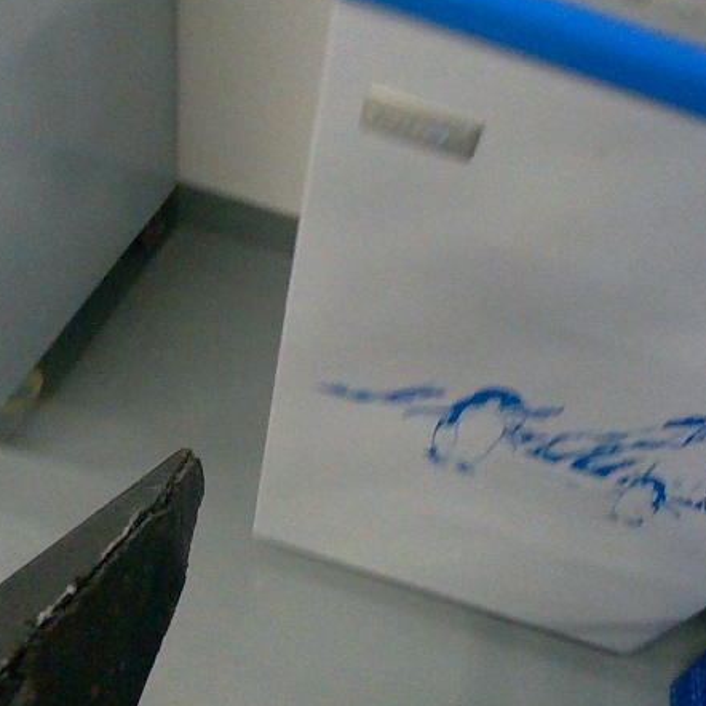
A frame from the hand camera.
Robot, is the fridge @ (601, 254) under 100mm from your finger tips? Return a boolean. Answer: False
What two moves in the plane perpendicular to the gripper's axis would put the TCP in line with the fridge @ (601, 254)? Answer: Right 108mm, then down 68mm
